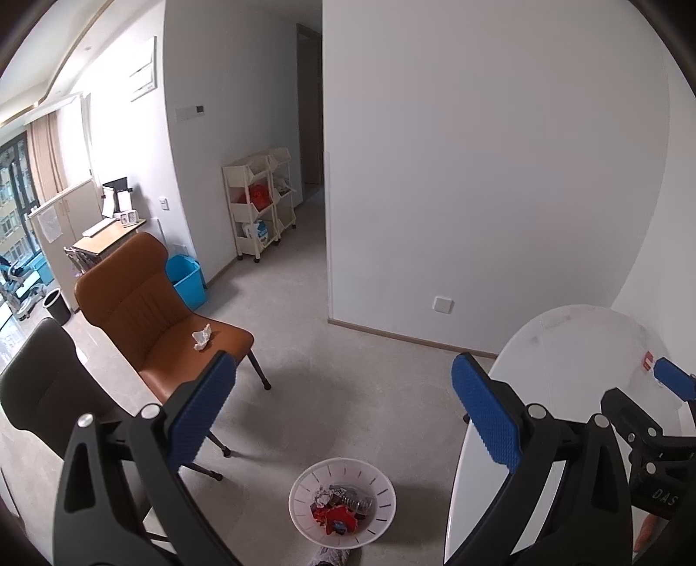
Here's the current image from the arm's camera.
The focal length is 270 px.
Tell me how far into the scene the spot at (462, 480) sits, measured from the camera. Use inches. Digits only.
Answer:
13.3
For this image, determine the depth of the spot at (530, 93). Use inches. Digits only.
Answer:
23.7
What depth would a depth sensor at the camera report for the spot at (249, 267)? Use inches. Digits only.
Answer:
84.6
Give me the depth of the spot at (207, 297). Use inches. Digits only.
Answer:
72.9
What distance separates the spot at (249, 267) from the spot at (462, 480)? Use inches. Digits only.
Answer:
83.5
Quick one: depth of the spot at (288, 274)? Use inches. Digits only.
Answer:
81.2
